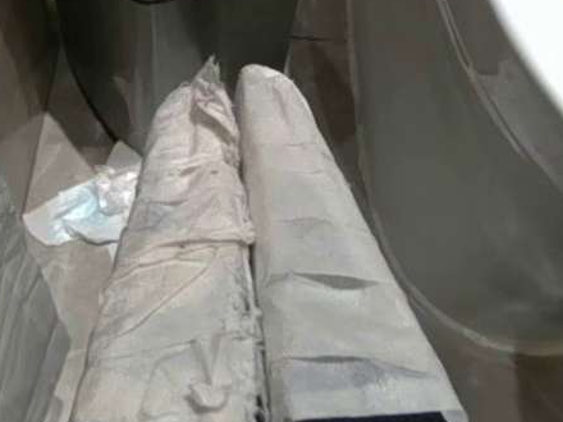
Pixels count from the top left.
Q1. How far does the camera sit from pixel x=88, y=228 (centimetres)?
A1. About 83 centimetres.

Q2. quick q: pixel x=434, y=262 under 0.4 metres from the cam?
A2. No.

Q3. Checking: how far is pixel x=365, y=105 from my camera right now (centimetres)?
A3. About 93 centimetres.

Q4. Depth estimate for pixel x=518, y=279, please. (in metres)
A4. About 0.74 metres.

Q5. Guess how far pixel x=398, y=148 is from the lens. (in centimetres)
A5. About 83 centimetres.

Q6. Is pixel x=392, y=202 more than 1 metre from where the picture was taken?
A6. No.

